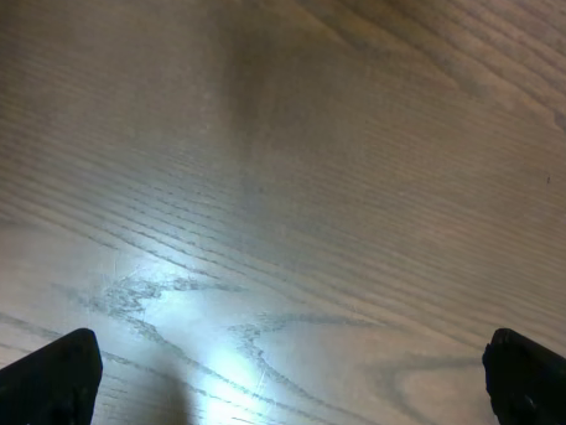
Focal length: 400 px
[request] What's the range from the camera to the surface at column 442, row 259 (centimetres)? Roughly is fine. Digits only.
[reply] 30
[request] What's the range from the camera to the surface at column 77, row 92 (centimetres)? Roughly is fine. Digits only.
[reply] 26
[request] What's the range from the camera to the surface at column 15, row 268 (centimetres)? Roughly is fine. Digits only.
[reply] 27
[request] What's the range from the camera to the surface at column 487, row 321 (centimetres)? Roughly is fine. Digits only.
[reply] 31
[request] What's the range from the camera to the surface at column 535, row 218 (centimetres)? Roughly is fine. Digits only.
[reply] 30
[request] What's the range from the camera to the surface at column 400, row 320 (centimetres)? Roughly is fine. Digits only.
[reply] 31
